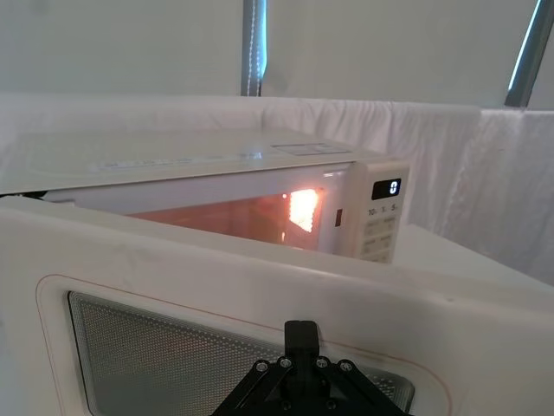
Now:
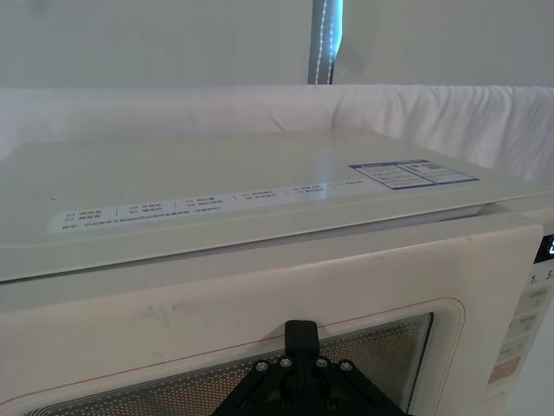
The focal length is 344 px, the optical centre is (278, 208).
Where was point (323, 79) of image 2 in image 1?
[253, 93]
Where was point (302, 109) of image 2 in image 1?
[237, 113]
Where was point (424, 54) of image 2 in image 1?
[332, 77]
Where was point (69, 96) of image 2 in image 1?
[57, 99]
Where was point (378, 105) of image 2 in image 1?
[294, 112]
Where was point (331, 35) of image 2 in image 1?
[258, 60]
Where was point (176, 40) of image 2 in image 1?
[130, 60]
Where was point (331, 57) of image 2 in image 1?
[259, 77]
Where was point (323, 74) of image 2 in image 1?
[253, 90]
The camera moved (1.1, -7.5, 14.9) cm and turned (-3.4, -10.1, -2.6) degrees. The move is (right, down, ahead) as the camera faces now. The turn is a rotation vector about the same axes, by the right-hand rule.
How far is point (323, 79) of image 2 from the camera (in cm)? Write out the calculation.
Match in image 1: (253, 93)
Lens distortion: small
With the camera's turn undone = (253, 93) rotated by (3.4, 10.1, 2.6) degrees = (320, 70)
Disparity in y = 70 - 79 = -9 px, too small to triangulate
Depth by eye ~ 70.3 cm
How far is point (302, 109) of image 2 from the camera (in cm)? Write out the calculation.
Match in image 1: (237, 113)
Lens distortion: small
With the camera's turn undone = (237, 113) rotated by (3.4, 10.1, 2.6) degrees = (303, 91)
Disparity in y = 91 - 109 = -18 px
Pixels from centre = 91 - 208 = -117 px
Depth = (focal length * move down - pixels from centre * move ahead) / disparity = (344 * (-7.5) - (-117) * 14.9) / (-18) = (-2580 - (-1743.3)) / (-18) = -836.7 / (-18) = 46.5 cm
